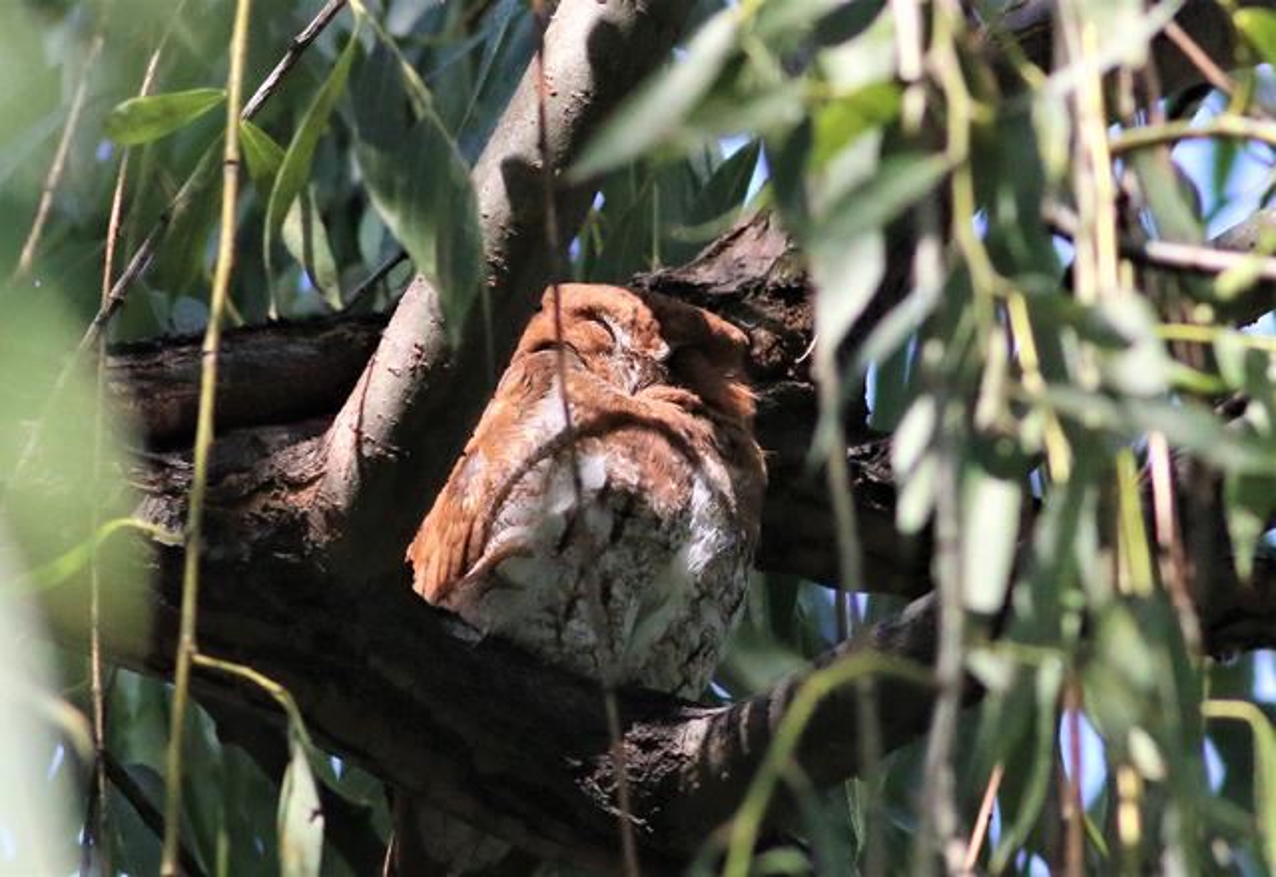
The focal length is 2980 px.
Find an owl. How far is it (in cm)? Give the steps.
Pixel: (607, 493)
Endpoints: (567, 668), (650, 293)
Span in the image = √((650 - 567)² + (668 - 293)²) = 384 px
Physical span ≈ 18.0 cm
Distance = focal length × physical span / span in the image = 2980 × 18.0 / 384 = 139.7 cm
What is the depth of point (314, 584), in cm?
117.4
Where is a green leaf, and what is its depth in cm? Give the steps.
Pixel: (419, 182)
Endpoints: (371, 54), (459, 333)
Span in the image = √((459 - 371)² + (333 - 54)²) = 293 px
Physical span ≈ 9.7 cm
Distance = focal length × physical span / span in the image = 2980 × 9.7 / 293 = 98.7 cm
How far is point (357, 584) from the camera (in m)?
1.179
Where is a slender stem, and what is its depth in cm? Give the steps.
Pixel: (58, 162)
Endpoints: (18, 280), (100, 32)
Span in the image = √((100 - 18)² + (280 - 32)²) = 261 px
Physical span ≈ 8.5 cm
Distance = focal length × physical span / span in the image = 2980 × 8.5 / 261 = 97.0 cm
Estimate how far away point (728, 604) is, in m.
1.411
